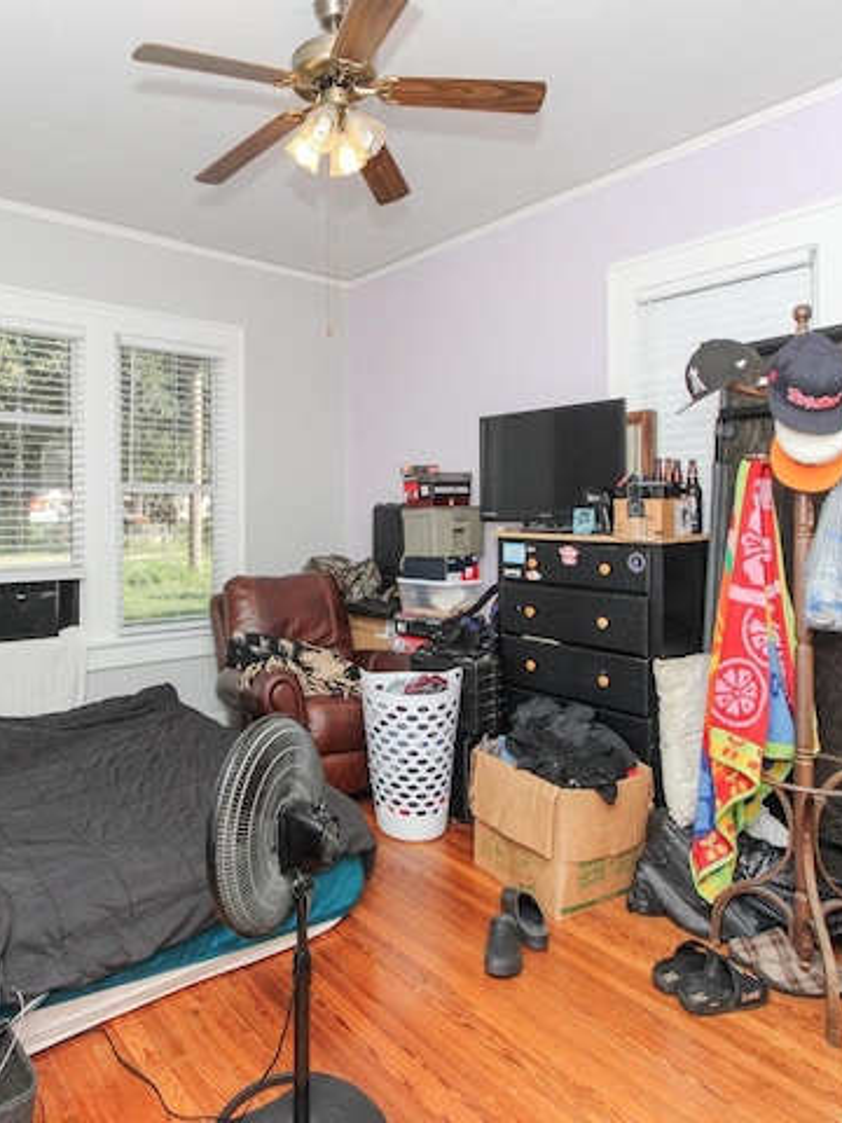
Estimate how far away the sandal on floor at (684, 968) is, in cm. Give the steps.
Edge pixels: (656, 988), (704, 946)
Physical size ≈ 18.1 cm
Size in pixels = √((704 - 656)² + (988 - 946)²) = 64 px
Focal length ≈ 770 px
Depth = focal length · physical size / size in pixels = 770 · 18.1 / 64 = 217.8 cm
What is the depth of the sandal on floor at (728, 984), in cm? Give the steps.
Edge pixels: (676, 991), (768, 991)
Physical size ≈ 24.4 cm
Size in pixels = 768 - 676 = 92 px
Depth = focal length · physical size / size in pixels = 770 · 24.4 / 92 = 204.2 cm
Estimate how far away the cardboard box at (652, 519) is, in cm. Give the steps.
Edge pixels: (612, 532), (693, 532)
Physical size ≈ 28.5 cm
Size in pixels = 693 - 612 = 81 px
Depth = focal length · physical size / size in pixels = 770 · 28.5 / 81 = 270.9 cm
